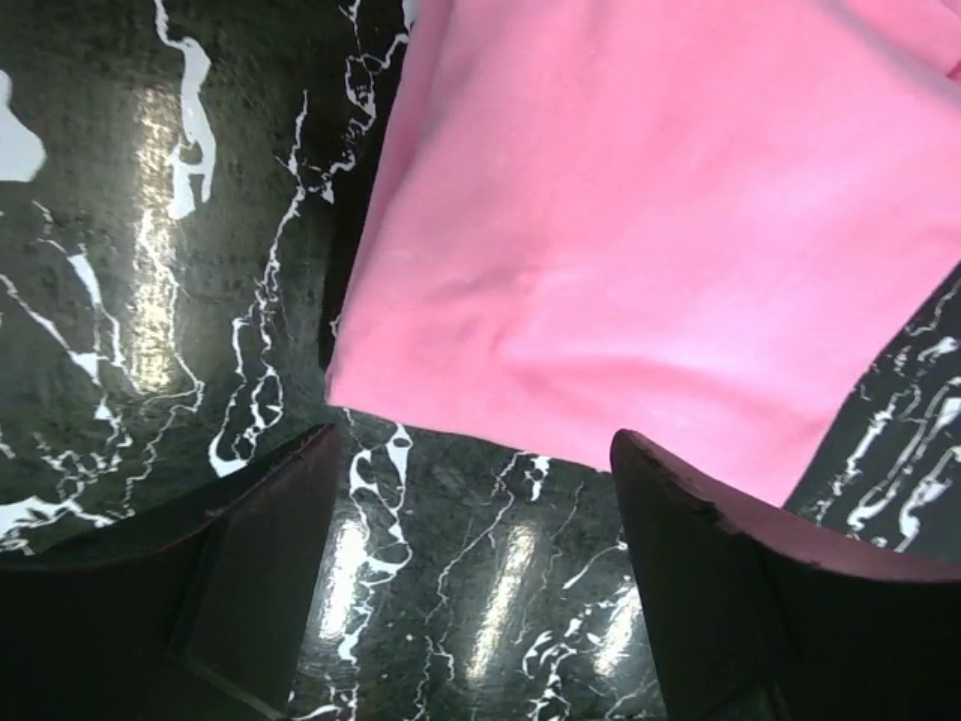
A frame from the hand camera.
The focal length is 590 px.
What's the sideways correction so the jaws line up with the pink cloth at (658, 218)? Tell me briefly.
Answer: Roughly 5.9 cm to the right for the pink cloth.
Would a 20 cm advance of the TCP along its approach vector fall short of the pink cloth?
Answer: No.
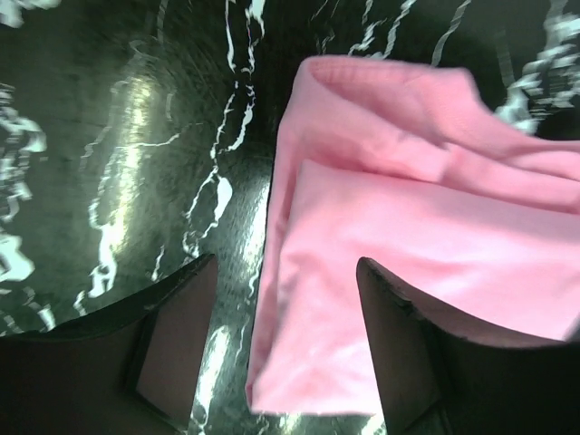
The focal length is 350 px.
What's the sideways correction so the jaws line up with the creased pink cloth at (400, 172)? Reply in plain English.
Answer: Roughly 5.8 cm to the right for the creased pink cloth.
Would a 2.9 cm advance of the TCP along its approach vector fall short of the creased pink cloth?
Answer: Yes.
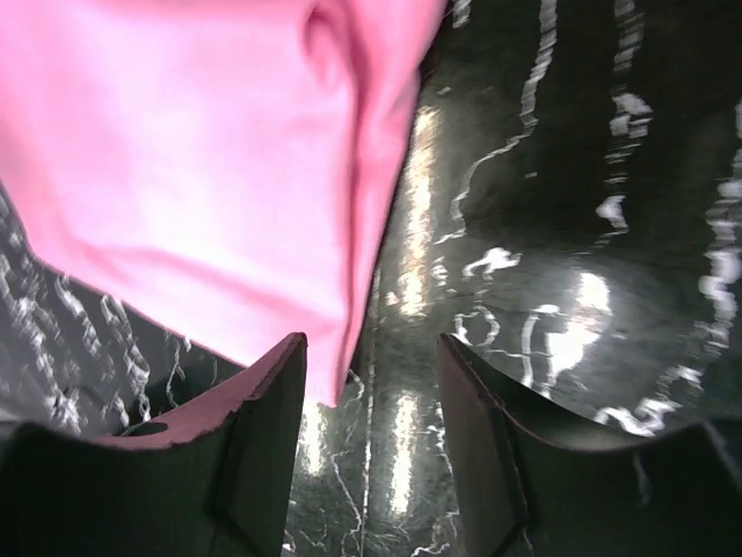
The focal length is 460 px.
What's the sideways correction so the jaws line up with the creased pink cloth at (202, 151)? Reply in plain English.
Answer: Roughly 7.6 cm to the left for the creased pink cloth.
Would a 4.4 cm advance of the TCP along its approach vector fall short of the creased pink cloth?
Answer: Yes.
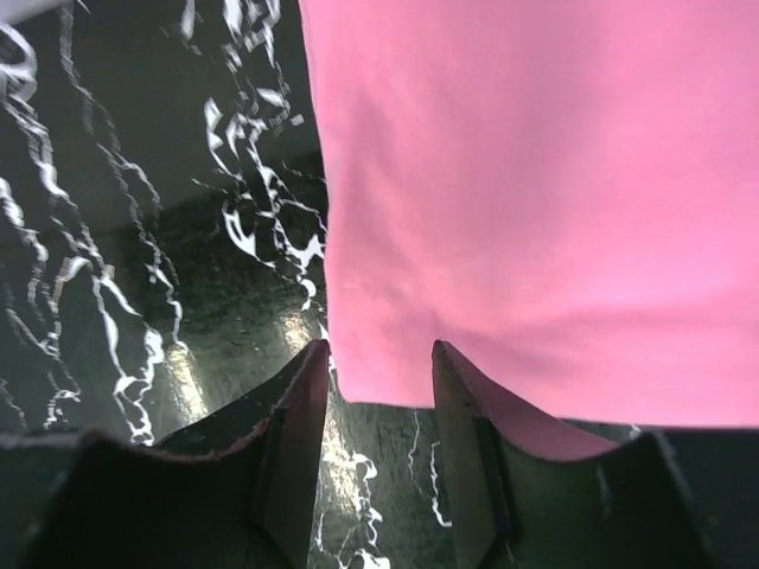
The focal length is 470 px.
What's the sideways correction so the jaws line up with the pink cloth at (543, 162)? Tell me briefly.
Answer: Roughly 7.0 cm to the right for the pink cloth.
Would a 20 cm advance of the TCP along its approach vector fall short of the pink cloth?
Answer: No.
